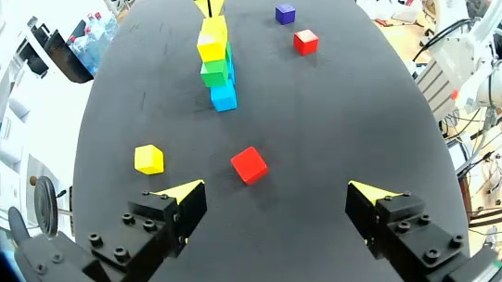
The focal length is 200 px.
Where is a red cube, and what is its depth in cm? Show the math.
Pixel: (249, 165)
Edge pixels: (238, 173), (262, 157)
Size in the image = √((262 - 238)² + (173 - 157)²) = 29 px
True size ≈ 3.2 cm
Depth = focal length × true size / size in the image = 200 × 3.2 / 29 = 22.1 cm
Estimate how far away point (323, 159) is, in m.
0.238
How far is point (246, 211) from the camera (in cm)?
20.6
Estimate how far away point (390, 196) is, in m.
0.076
